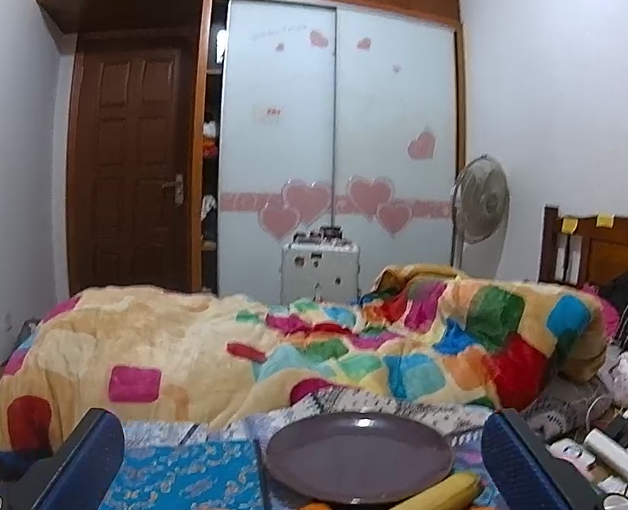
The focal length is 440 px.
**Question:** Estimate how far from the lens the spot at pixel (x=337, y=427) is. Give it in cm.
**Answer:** 47.8 cm

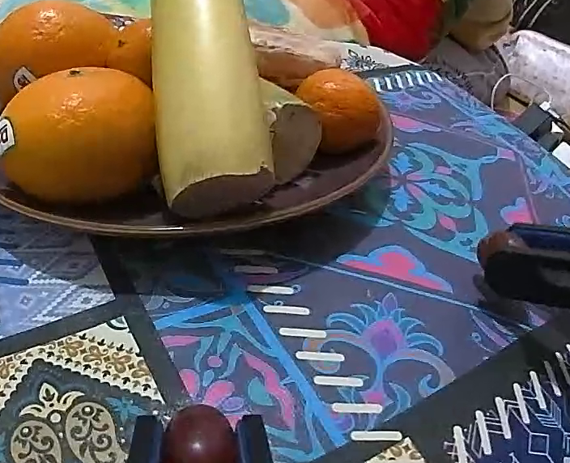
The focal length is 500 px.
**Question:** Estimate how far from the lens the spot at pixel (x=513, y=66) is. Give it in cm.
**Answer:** 88.7 cm

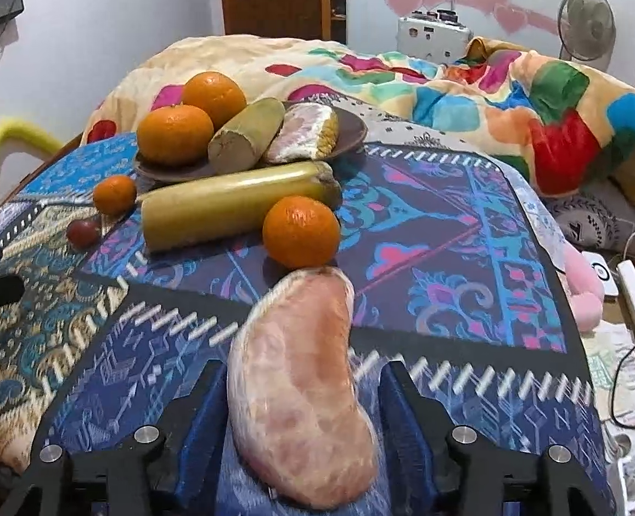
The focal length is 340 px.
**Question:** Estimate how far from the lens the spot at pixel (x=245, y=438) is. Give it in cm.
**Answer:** 8.9 cm

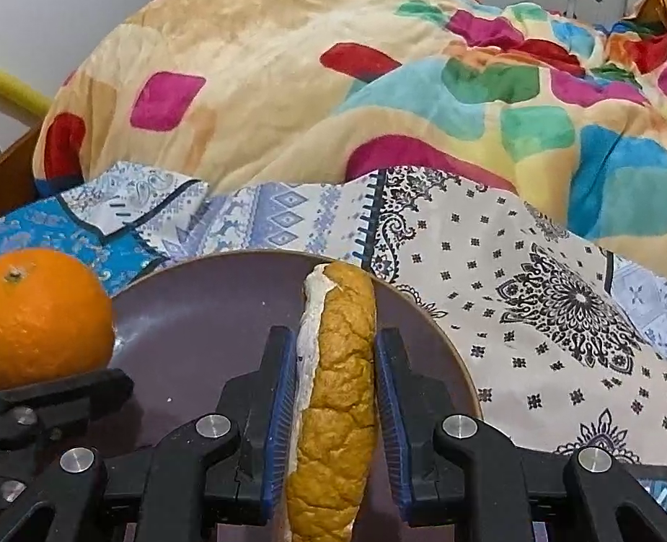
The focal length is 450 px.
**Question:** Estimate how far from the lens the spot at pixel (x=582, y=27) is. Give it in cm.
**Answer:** 71.0 cm

